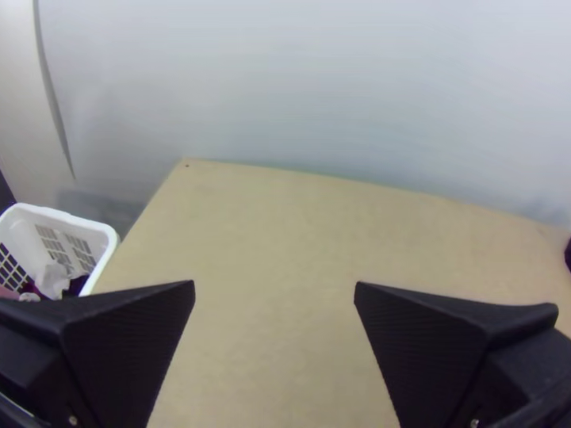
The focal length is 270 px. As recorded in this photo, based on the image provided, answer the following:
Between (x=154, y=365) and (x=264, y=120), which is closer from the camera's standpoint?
(x=154, y=365)

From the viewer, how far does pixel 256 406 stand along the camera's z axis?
23.0 centimetres

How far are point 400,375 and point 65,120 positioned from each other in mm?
801

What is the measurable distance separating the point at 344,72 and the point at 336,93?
41mm

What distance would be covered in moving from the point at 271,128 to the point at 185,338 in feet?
1.269

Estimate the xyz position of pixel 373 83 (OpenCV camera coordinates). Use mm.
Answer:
(157, -228, 424)

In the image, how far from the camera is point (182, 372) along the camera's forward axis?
248mm

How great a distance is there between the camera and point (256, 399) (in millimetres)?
237

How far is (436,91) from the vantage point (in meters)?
0.413

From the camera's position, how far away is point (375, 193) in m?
0.507

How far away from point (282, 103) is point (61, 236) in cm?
52.6

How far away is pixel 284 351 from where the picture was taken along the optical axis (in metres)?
0.281

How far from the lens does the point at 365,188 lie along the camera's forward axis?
20.37 inches

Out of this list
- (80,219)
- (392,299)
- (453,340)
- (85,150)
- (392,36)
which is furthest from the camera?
(85,150)

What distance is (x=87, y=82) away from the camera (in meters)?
0.433

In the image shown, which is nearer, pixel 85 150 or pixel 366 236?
pixel 366 236

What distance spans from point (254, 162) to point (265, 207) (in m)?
0.136

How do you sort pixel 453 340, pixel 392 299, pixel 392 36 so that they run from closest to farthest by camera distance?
pixel 453 340 → pixel 392 299 → pixel 392 36

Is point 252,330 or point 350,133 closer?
point 252,330

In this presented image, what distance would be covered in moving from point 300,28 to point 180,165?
35.4 cm

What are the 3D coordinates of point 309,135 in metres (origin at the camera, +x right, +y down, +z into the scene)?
(0.046, -0.149, 0.502)

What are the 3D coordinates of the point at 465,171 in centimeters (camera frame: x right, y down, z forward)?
(40.3, -9.6, 51.0)

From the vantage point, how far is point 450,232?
1.459 feet
